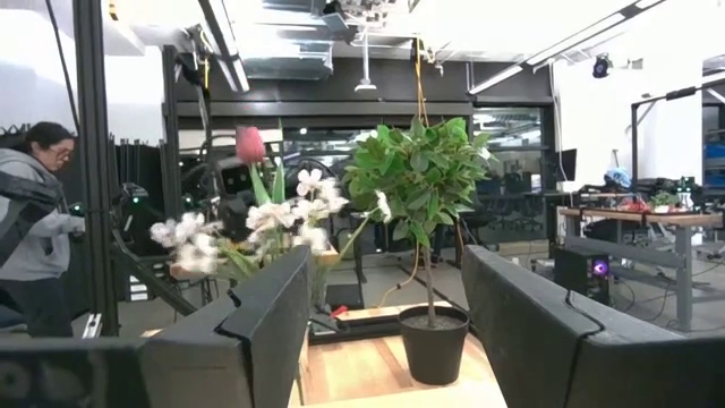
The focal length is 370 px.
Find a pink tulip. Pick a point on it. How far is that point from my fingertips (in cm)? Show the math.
Where the fingertips would meet: pixel (397, 264), depth ≈ 10.9 cm
Pink tulip: pixel (250, 146), depth ≈ 46.8 cm
Forward = object depth − fingertip depth = 46.8 − 10.9 = 35.9 cm
Right of the fingertips ≈ -15.0 cm
Down from the fingertips ≈ -8.8 cm
Straight-line distance = √(forward² + right² + down²) = √(35.9² + (-15.0)² + (-8.8)²) = 39.9 cm
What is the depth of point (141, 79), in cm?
373.1
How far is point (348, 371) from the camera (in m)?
0.653
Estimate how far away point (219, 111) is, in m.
4.744
